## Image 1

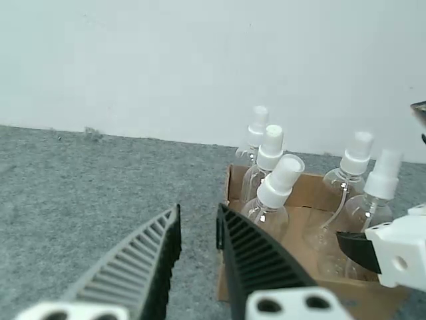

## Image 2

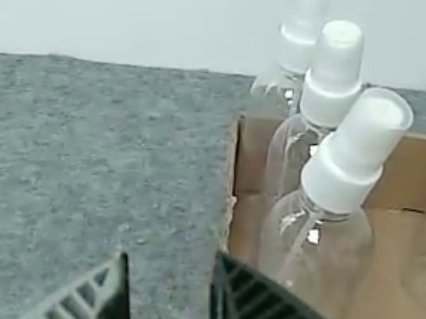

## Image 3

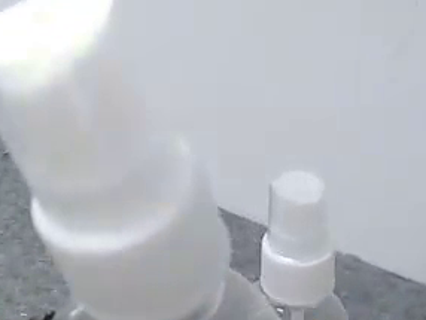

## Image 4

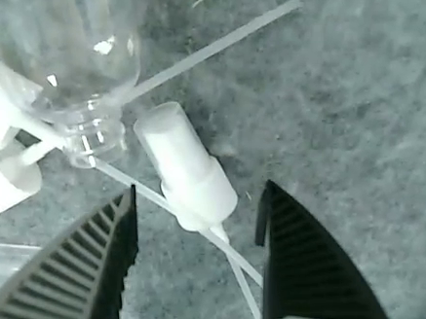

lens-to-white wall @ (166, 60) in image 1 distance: 43cm
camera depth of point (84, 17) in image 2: 47cm
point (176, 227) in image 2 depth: 36cm
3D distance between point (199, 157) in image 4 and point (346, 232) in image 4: 7cm
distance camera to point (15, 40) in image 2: 48cm
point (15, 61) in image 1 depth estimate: 44cm
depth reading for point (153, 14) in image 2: 47cm
